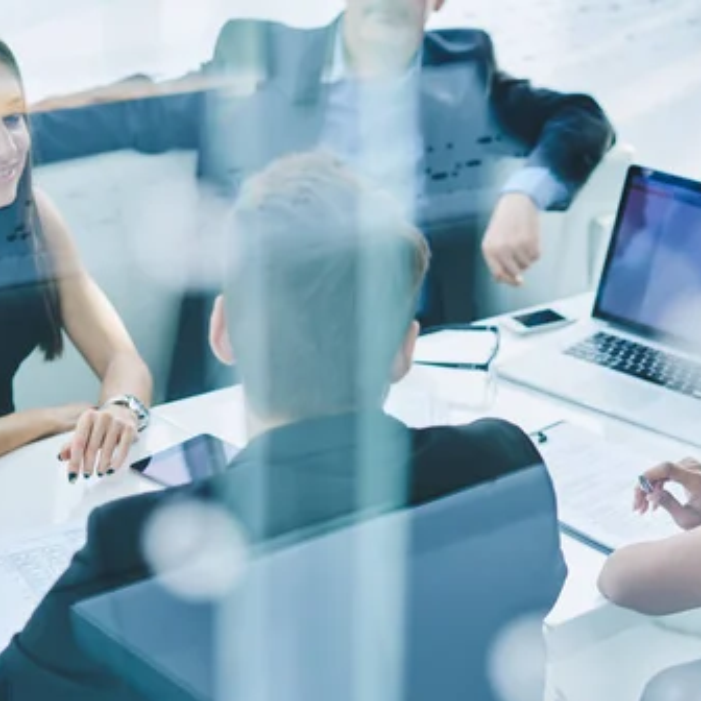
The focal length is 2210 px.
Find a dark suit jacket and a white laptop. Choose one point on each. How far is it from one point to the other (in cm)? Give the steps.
Dark suit jacket: pixel (291, 117), depth ≈ 339.5 cm
White laptop: pixel (691, 311), depth ≈ 312.6 cm
Offset across the image ≈ 66.7 cm
Depth offset = 339.5 − 312.6 = 26.9 cm
Straight-line distance = √(offset across the image² + depth offset²) = √(66.7² + 26.9²) = 71.9 cm
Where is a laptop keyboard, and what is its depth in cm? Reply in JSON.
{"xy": [662, 368], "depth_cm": 309.6}
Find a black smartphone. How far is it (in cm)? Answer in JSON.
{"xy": [186, 462], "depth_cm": 280.2}
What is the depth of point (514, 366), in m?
3.084
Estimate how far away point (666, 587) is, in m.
2.514
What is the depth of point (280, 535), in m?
2.473
